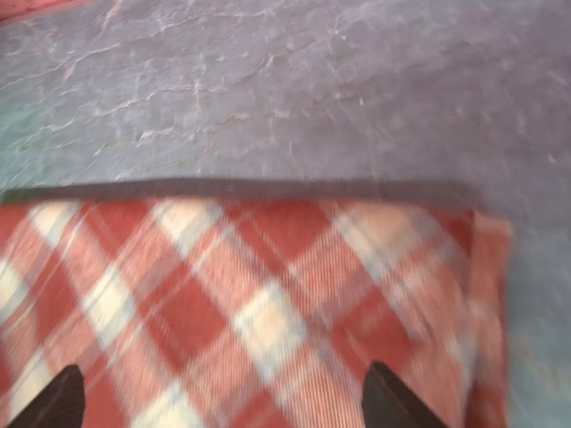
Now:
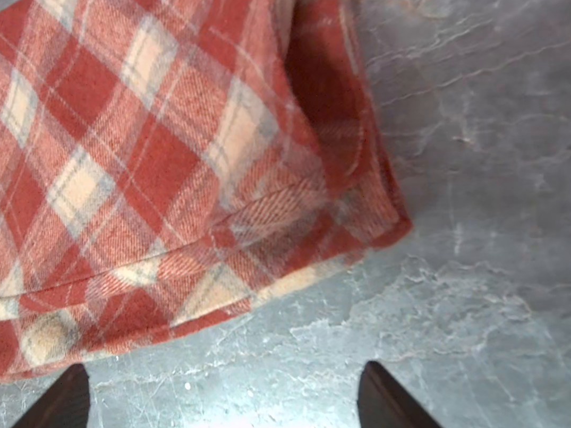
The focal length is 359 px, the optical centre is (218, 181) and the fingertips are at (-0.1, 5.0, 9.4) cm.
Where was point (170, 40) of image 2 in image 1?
[297, 319]
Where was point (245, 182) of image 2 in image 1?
out of view
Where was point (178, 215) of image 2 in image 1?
out of view
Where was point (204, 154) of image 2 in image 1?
out of view
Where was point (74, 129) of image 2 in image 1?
[172, 361]
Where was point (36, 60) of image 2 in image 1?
[140, 270]
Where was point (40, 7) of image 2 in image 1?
[155, 223]
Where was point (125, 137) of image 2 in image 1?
[228, 394]
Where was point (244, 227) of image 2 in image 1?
out of view
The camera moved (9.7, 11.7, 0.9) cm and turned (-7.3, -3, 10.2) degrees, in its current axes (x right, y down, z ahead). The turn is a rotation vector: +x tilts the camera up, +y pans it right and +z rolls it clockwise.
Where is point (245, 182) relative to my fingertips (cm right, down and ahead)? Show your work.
Match in image 1: out of view, so can't triangulate
Depth by eye ≈ 17.4 cm
Right of the camera = (x − centre x) × depth ÷ focal length = (245 − 218) × 17.4 ÷ 359 = 1.3 cm
Down from the camera = (y − centre y) × depth ÷ focal length = (182 − 181) × 17.4 ÷ 359 = 0.0 cm
From the fingertips = (right, down, depth) − fingertips = (1.3, 0.0, 17.4) − (-0.1, 5.0, 9.4) = (1.4, -5.0, 8.0) cm
Between the fingers? no
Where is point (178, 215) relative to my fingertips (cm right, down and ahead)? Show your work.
Match in image 1: out of view, so can't triangulate
Depth by eye ≈ 19.7 cm
Right of the camera = (x − centre x) × depth ÷ focal length = (178 − 218) × 19.7 ÷ 359 = -2.2 cm
Down from the camera = (y − centre y) × depth ÷ focal length = (215 − 181) × 19.7 ÷ 359 = 1.9 cm
From the fingertips = (right, down, depth) − fingertips = (-2.2, 1.9, 19.7) − (-0.1, 5.0, 9.4) = (-2.1, -3.1, 10.3) cm
Between the fingers? no
